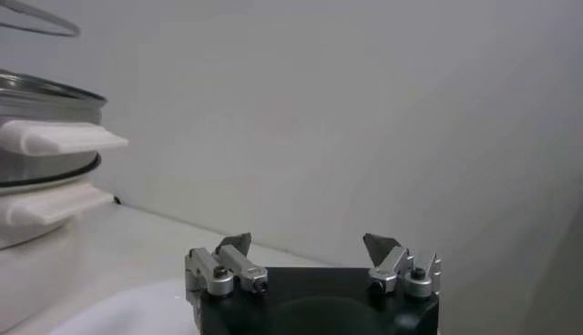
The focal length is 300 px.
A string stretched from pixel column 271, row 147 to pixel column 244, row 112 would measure 0.083 m.
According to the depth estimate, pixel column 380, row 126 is 0.530 m from the camera.
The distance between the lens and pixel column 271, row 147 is 0.558 m.
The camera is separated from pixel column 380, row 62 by 0.515 m.
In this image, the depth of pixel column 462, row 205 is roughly 0.536 m.
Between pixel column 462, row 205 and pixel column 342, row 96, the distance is 0.293 m.
